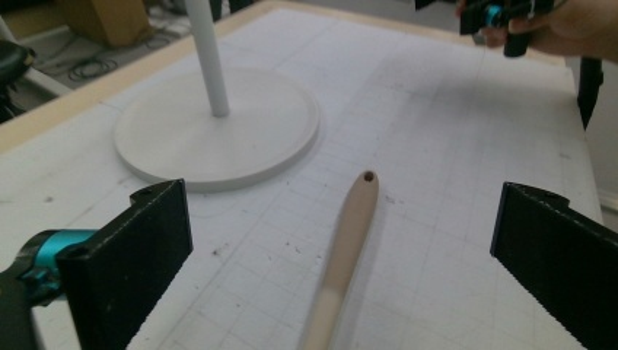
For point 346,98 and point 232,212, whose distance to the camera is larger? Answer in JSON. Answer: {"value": "point 346,98"}
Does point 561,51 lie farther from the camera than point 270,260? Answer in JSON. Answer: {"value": true}
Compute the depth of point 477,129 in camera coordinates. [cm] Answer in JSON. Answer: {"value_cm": 35.0}
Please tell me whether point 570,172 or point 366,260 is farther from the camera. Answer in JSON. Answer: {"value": "point 570,172"}
